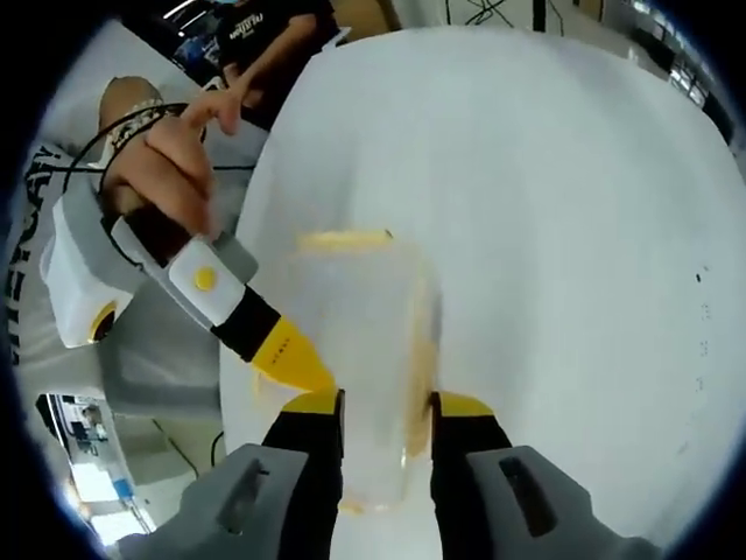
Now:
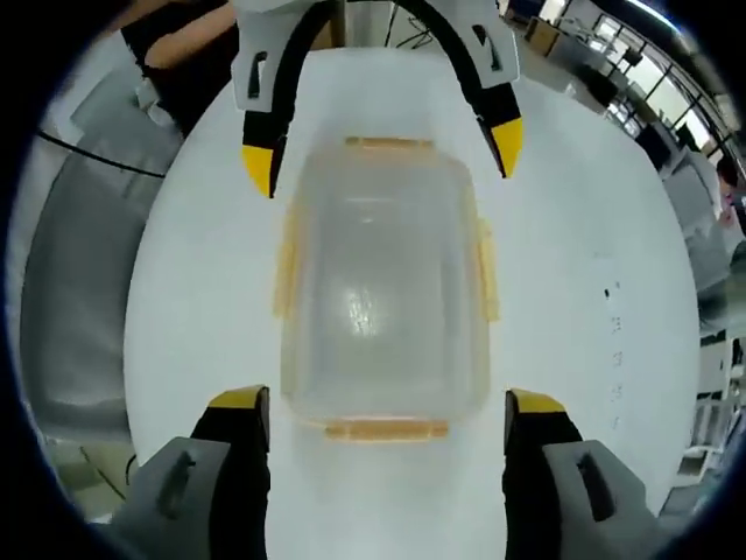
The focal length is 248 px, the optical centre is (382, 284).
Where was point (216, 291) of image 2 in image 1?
[329, 268]
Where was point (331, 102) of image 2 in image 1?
[420, 81]
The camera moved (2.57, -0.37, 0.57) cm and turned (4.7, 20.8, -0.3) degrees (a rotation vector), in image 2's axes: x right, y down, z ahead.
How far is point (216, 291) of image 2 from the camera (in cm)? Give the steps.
Match in image 1: (329, 268)
Lens distortion: too large to triangulate
Depth by eye ≈ 19.1 cm
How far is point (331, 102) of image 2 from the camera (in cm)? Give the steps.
Match in image 1: (420, 81)
Lens distortion: too large to triangulate
Depth by eye ≈ 26.2 cm
